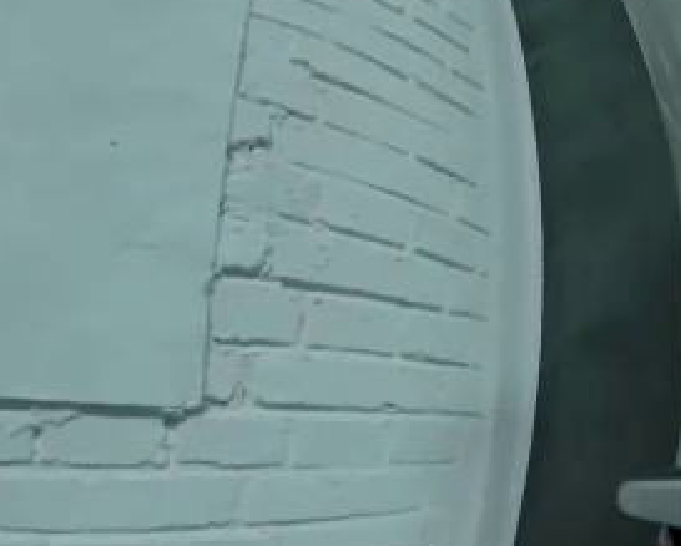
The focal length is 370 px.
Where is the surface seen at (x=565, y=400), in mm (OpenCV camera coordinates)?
(307, 152, 461)

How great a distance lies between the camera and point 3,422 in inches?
8.68

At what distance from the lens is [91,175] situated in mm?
300

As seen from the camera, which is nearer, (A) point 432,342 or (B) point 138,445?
(B) point 138,445

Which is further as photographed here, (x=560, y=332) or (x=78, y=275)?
(x=560, y=332)

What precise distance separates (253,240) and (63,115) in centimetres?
21.6

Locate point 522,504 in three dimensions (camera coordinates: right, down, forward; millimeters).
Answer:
(276, 311, 455)

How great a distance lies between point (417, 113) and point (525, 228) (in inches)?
8.70

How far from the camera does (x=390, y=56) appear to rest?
20.28 inches

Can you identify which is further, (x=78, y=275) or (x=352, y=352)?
(x=352, y=352)

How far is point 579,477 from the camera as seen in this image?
40.7 cm

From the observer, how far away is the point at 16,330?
242mm

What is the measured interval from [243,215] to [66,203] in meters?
0.16

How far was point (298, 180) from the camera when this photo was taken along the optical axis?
0.40 meters

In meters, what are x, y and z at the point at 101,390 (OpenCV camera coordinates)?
(-0.202, 0.090, 0.266)

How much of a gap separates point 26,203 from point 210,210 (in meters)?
0.17

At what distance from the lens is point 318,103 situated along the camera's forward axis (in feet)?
1.44

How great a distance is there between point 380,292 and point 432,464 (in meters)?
0.23

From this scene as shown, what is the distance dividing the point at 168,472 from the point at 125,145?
0.31 m

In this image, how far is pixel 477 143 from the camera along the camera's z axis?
1.864ft

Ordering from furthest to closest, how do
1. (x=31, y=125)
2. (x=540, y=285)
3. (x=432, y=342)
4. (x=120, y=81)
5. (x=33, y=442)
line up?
(x=540, y=285) → (x=432, y=342) → (x=120, y=81) → (x=31, y=125) → (x=33, y=442)

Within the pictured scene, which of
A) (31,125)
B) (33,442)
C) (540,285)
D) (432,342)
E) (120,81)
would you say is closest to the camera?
(33,442)

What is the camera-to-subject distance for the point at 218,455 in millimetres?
307
